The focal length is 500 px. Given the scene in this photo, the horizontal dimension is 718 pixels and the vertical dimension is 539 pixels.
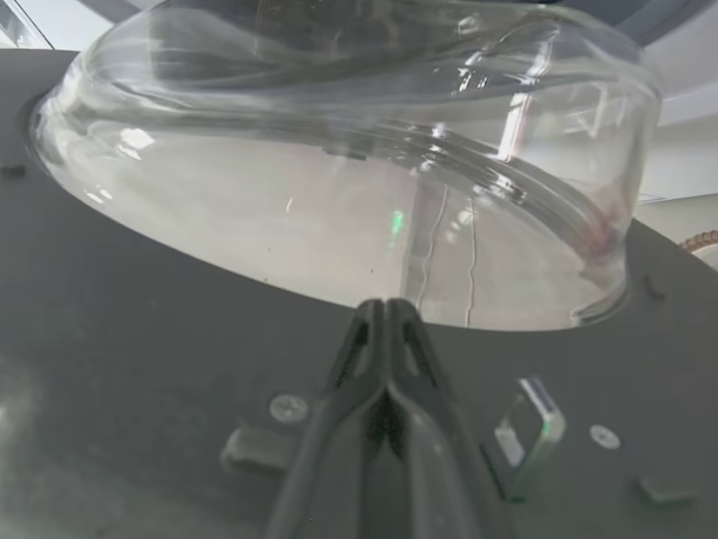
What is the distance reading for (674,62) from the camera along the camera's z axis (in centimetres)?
31.6

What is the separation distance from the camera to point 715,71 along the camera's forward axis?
314 millimetres

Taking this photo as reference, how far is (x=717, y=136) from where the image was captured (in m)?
0.378

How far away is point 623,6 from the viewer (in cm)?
29.6

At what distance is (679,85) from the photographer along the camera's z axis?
343mm

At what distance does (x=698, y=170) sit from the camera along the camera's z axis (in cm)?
45.7

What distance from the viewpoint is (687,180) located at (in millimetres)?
492

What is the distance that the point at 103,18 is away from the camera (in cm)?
37.1
